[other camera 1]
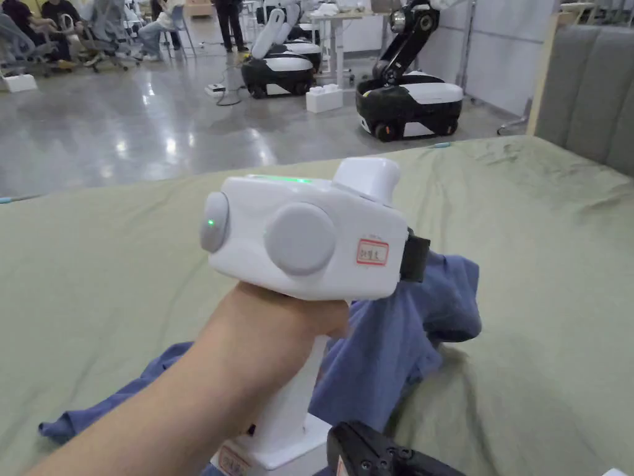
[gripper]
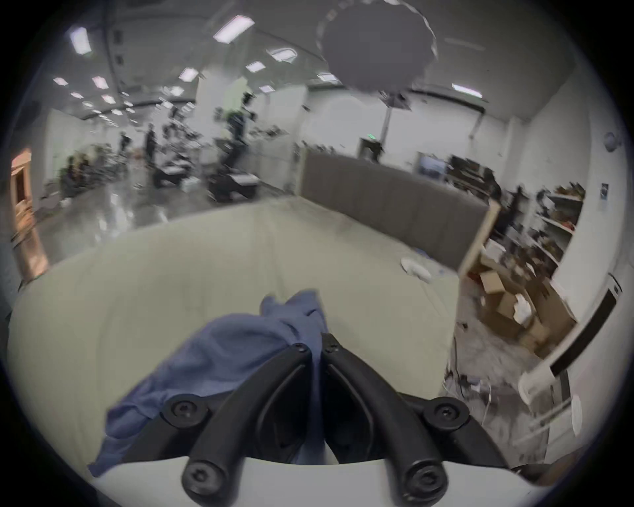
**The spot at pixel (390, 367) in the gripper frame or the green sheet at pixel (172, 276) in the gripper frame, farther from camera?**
The green sheet at pixel (172, 276) in the gripper frame is more distant.

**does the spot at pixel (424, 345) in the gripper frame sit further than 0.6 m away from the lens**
no

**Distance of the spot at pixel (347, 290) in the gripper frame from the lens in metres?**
It's about 0.537 m away.

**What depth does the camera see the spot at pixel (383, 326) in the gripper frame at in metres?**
Close to 0.439 m.

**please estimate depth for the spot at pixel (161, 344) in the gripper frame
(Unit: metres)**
Maybe 0.263 m.

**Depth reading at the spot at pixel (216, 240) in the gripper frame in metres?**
Roughly 0.631 m from the viewpoint.

